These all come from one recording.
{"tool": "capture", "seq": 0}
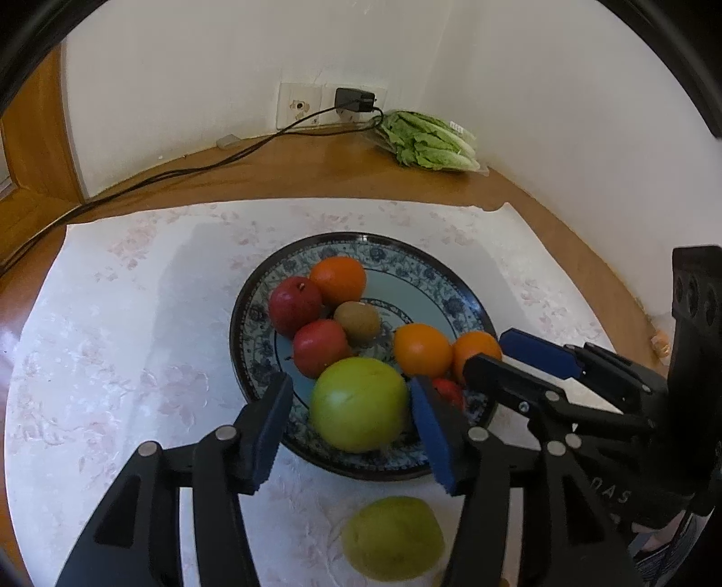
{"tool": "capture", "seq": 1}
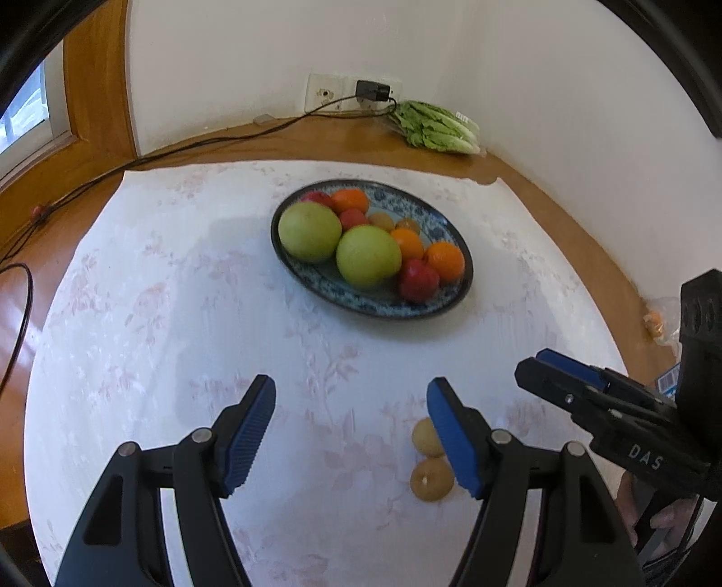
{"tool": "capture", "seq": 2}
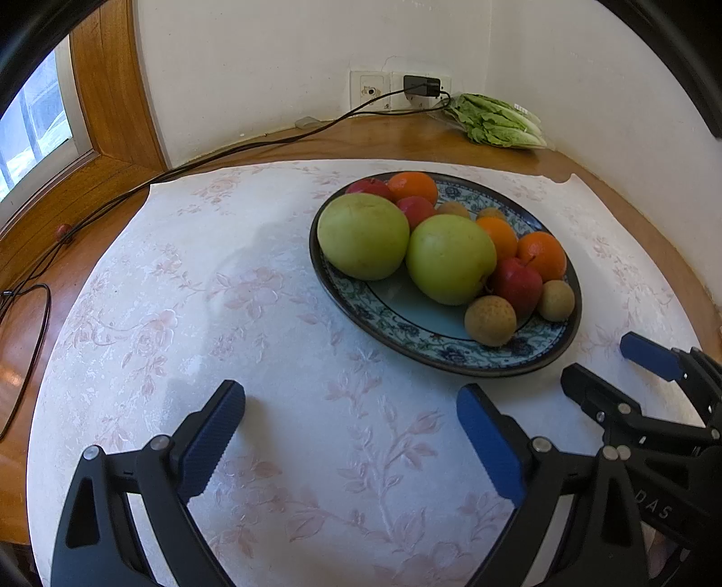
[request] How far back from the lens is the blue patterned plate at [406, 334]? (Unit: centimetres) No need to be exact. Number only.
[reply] 12
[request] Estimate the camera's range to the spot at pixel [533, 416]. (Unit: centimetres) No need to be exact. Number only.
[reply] 11
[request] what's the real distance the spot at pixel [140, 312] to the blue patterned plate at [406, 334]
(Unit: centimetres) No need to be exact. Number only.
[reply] 16
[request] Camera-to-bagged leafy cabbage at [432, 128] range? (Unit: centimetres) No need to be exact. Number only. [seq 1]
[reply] 44
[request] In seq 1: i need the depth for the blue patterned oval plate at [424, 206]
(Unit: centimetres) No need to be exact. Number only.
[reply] 27
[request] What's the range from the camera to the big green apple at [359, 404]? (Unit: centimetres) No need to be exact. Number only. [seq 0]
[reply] 10
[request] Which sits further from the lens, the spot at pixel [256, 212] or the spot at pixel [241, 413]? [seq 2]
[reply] spot at pixel [256, 212]
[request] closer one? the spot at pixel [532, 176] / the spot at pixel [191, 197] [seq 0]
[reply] spot at pixel [191, 197]
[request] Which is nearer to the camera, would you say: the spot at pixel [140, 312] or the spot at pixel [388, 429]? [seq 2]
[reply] spot at pixel [388, 429]
